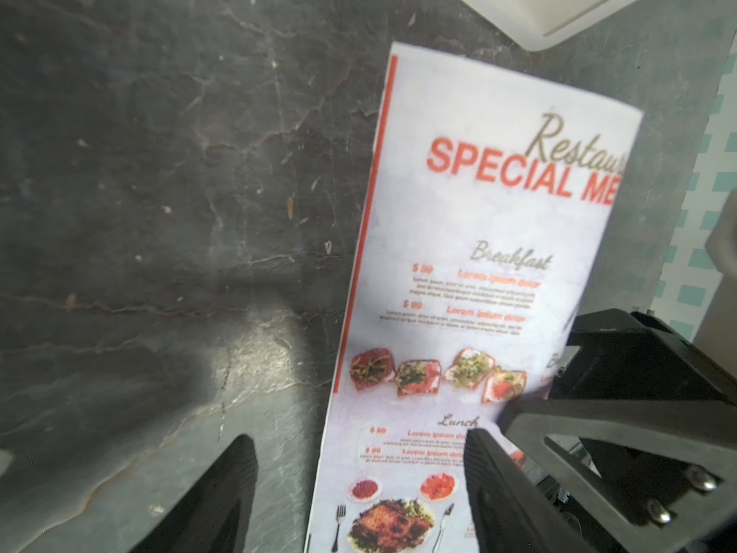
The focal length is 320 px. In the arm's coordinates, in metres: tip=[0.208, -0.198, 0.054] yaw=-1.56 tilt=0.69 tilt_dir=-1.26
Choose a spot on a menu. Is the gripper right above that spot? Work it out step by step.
Menu: at (501, 150)
Spot straight below the gripper: (289, 382)
Gap right in the picture ≈ 0.055 m
Gap up in the picture ≈ 0.082 m
Picture right, in the arm's axes = (cos(yaw), sin(yaw)) = (cos(-1.56), sin(-1.56)) = (0.011, -1.000)
Picture up, in the arm's axes = (-sin(yaw), cos(yaw)) = (1.000, 0.011)
Move = gap right · picture right + gap up · picture up = 0.055 · (0.011, -1.000) + 0.082 · (1.000, 0.011) = (0.083, -0.054) m
New position = tip + move = (0.208, -0.198) + (0.083, -0.054) = (0.291, -0.252) m
Distance to move = √(0.083² + (-0.054)²) = 0.099 m
Lined up (within 0.02 m)? 0.099 ≥ 0.02, so no
